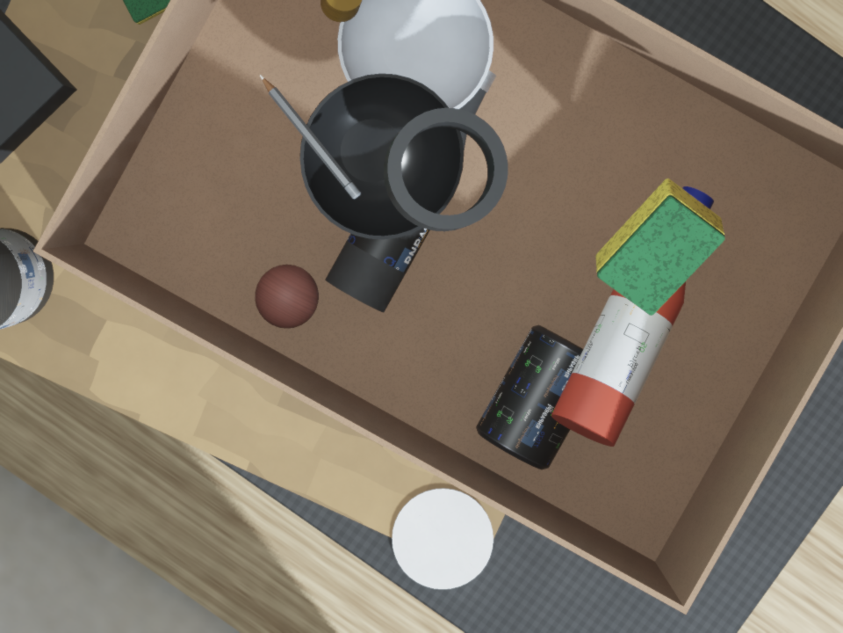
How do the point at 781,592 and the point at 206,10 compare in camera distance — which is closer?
the point at 206,10

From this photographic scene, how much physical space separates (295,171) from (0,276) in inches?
13.04

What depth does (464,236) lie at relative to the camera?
1938 mm

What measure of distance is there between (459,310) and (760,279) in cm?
27.3

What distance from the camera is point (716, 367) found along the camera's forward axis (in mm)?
1944

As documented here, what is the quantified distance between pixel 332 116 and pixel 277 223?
148 mm

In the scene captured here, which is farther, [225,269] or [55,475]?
[55,475]

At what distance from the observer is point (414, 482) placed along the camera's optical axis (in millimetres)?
1953

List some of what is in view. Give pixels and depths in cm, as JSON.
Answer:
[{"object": "can", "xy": [531, 399], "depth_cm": 187.2}, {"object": "ball", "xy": [286, 296], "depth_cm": 188.5}]

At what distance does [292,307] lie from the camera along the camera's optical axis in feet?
6.191

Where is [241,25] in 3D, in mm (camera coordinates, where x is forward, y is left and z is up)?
(1928, 162, 260)

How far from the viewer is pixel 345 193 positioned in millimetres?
1846

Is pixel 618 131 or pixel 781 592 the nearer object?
pixel 618 131

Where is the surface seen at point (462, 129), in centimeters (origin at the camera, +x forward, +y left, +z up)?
(178.9, -3.4, 15.5)

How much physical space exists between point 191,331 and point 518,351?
1.048 ft

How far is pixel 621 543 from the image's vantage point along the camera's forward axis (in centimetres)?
194.4

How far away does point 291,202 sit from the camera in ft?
6.353

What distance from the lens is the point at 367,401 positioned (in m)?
1.946
